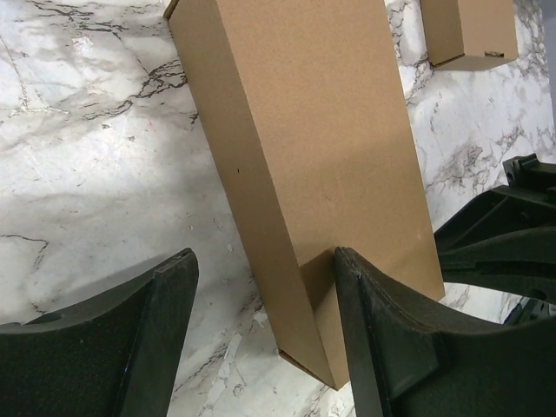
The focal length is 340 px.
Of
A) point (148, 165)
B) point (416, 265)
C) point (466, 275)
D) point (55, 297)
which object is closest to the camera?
point (55, 297)

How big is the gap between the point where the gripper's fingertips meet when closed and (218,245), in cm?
3.4

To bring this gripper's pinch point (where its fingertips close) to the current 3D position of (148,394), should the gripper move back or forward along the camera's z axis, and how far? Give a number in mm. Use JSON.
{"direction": "back", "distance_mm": 56}

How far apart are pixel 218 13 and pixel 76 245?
10.3 centimetres

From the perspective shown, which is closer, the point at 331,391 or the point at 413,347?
the point at 413,347

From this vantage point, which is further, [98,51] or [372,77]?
[372,77]

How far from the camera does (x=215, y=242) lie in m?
0.171

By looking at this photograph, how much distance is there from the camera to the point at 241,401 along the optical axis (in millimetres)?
179

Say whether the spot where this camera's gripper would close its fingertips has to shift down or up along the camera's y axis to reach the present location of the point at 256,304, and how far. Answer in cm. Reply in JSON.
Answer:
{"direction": "down", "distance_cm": 3.1}

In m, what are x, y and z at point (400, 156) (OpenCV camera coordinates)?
(0.061, -0.029, 0.174)

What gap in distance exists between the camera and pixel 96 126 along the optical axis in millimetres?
139

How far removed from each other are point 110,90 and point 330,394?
0.700 feet

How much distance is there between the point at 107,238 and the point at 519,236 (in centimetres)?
20.0

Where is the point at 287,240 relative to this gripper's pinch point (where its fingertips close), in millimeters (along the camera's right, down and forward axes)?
(10, -7, -10)

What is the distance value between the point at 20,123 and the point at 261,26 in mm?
96

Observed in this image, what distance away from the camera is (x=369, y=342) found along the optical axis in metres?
0.093

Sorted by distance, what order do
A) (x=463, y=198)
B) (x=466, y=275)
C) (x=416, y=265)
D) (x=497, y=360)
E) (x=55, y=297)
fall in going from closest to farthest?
(x=497, y=360)
(x=55, y=297)
(x=416, y=265)
(x=466, y=275)
(x=463, y=198)

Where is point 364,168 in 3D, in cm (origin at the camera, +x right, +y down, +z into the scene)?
(3.9, -2.1, 15.9)

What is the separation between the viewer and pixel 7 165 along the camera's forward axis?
12.1 cm

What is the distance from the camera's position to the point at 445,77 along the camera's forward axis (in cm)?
32.4

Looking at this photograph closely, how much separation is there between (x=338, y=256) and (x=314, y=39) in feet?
0.298

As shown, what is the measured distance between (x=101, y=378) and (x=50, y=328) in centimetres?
1.6

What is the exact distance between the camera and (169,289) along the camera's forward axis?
11.0 centimetres

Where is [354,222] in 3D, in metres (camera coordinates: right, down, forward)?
(0.033, 0.004, 0.157)

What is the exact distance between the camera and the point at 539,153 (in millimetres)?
497

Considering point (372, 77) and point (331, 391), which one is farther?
point (331, 391)

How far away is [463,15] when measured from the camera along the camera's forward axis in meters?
0.279
